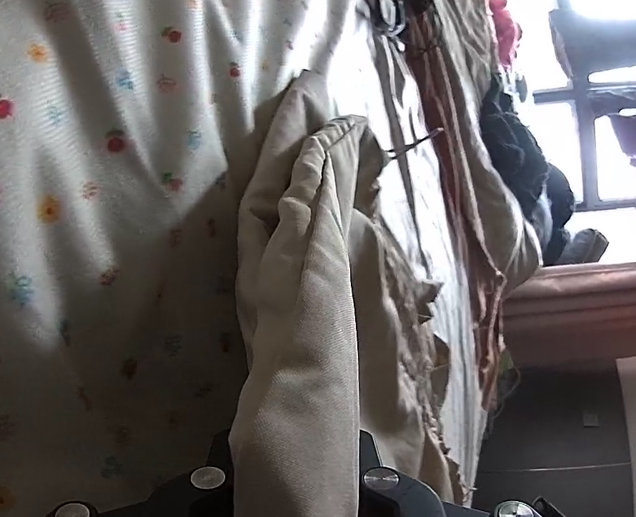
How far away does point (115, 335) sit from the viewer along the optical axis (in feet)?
0.388

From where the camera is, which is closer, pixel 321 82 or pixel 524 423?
pixel 321 82

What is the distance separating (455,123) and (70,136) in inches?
34.99

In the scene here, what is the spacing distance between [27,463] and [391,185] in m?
0.460

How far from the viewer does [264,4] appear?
24.1 centimetres

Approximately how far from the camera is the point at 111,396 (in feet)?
0.371

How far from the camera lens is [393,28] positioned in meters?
0.578

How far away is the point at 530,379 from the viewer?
214.0cm

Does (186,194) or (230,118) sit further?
(230,118)

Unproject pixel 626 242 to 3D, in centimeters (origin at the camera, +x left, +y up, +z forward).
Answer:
(-189.8, 12.0, 221.9)

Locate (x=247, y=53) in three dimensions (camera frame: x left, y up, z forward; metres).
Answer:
(0.034, 0.104, 0.205)

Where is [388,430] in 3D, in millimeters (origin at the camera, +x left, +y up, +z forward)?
(-54, -129, 310)

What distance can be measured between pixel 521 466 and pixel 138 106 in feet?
7.277

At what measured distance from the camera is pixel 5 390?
0.082m

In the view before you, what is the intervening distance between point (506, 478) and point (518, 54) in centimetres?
205.4

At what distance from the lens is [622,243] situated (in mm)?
2226

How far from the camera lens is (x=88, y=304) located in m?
0.110

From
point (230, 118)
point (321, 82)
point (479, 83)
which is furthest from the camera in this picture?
point (479, 83)

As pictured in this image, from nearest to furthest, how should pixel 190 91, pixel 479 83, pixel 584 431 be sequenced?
pixel 190 91 → pixel 479 83 → pixel 584 431

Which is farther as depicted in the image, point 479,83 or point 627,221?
point 627,221

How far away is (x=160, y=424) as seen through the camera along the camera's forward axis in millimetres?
130

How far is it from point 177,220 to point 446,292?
0.712 m

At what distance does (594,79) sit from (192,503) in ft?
8.914
